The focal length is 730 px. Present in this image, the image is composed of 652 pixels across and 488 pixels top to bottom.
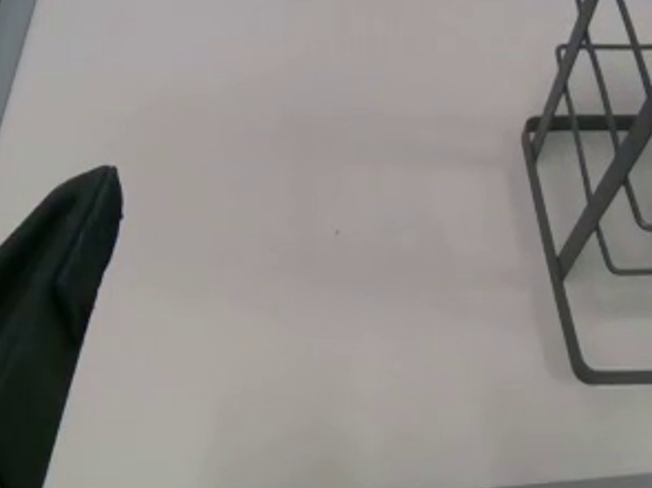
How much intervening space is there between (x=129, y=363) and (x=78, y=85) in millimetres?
186

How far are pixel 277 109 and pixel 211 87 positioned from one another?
0.044 metres

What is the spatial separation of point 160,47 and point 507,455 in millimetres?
311

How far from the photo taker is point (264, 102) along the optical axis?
1.383ft

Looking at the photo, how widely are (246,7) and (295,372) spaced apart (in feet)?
0.847

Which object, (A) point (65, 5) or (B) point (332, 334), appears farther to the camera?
(A) point (65, 5)

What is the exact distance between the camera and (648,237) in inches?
14.37

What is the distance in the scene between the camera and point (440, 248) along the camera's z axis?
365 millimetres

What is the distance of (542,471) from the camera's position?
0.994ft

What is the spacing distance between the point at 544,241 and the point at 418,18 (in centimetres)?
18.6

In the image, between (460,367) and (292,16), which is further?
(292,16)

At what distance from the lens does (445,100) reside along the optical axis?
42.4 cm

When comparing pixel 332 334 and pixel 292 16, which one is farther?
pixel 292 16

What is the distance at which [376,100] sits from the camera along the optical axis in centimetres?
42.2

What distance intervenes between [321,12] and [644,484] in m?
0.333

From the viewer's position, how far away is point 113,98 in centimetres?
42.3

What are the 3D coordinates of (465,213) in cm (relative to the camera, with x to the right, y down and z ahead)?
(7.3, -1.6, 37.7)

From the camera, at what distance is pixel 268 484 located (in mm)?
302

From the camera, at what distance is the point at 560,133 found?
16.10 inches

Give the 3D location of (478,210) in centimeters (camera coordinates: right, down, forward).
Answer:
(8.0, -1.7, 37.7)

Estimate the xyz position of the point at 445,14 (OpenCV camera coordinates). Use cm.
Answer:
(7.9, -15.1, 46.9)
